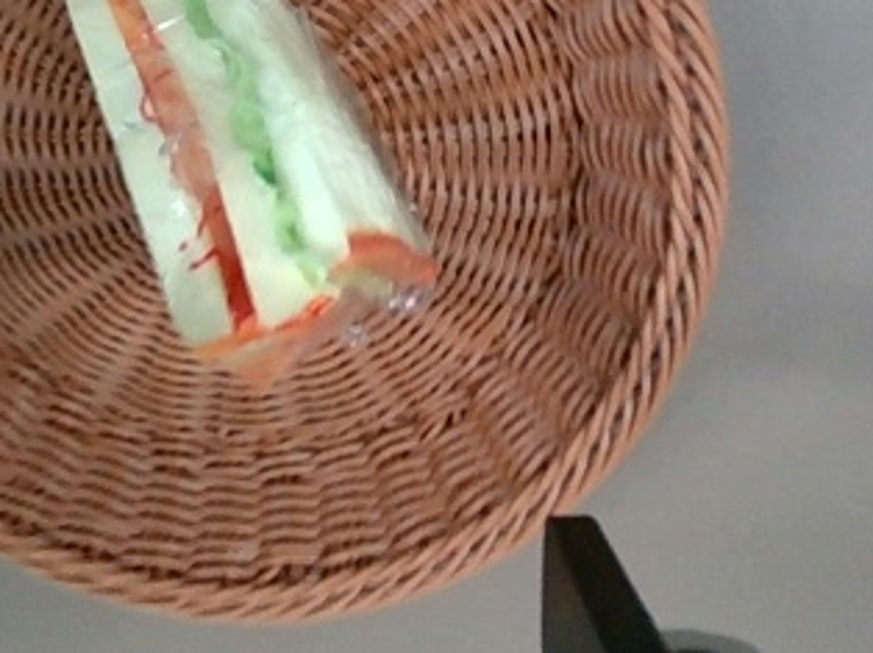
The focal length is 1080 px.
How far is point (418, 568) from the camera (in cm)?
34.2
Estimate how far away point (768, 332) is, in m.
0.37
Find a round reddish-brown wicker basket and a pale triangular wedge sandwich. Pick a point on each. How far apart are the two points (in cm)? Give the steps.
Round reddish-brown wicker basket: at (604, 43), depth ≈ 31.3 cm
Pale triangular wedge sandwich: at (218, 106), depth ≈ 26.0 cm
Offset across the image ≈ 10.6 cm
Depth offset = 31.3 − 26.0 = 5.3 cm
Straight-line distance = √(offset across the image² + depth offset²) = √(10.6² + 5.3²) = 11.9 cm
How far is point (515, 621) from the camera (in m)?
0.41
